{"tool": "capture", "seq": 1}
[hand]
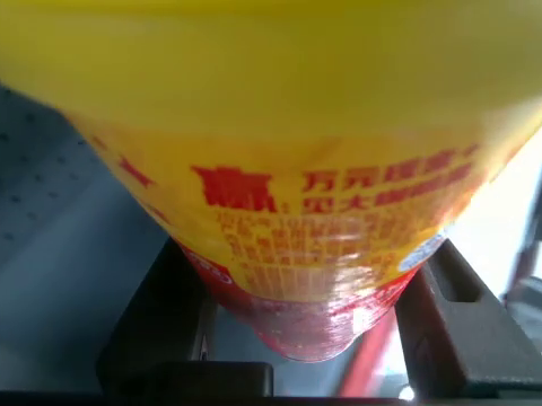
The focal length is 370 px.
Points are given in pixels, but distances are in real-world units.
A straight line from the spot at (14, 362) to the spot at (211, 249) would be 29 centimetres long.
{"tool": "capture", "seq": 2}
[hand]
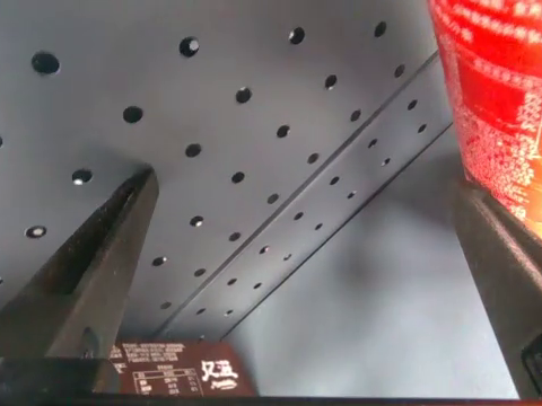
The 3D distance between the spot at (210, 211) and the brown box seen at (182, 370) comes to 8 centimetres.
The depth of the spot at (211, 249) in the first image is 6 centimetres.
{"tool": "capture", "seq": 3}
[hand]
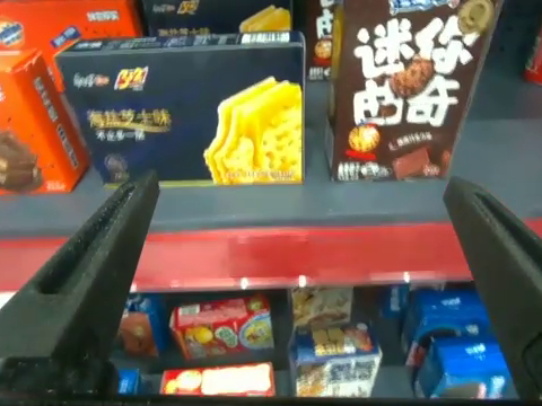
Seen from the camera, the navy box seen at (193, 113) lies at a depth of 26 centimetres.
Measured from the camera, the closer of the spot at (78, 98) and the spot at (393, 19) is the spot at (393, 19).
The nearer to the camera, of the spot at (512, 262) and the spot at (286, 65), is the spot at (512, 262).
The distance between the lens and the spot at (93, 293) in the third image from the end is 30 centimetres.
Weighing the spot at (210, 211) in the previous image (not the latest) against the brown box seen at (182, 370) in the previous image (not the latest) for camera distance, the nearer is the spot at (210, 211) in the previous image (not the latest).
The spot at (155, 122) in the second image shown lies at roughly 11 centimetres from the camera.
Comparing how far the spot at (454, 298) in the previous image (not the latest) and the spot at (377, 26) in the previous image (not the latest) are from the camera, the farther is the spot at (454, 298) in the previous image (not the latest).
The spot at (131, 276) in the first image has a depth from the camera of 31 centimetres.
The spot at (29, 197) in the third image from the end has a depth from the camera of 32 centimetres.
